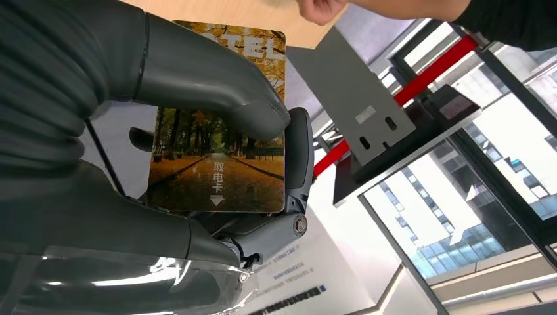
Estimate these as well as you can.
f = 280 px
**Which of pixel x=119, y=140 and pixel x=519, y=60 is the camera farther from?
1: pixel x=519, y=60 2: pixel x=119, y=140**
1

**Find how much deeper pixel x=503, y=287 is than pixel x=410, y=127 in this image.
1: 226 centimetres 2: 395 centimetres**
1

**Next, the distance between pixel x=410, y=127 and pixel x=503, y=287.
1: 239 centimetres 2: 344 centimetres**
2

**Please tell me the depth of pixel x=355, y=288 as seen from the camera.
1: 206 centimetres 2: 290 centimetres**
2

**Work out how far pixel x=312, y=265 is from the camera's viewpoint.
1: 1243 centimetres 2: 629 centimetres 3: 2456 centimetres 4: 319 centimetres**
4

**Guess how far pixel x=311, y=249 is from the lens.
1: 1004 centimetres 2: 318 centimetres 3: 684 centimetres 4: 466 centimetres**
2

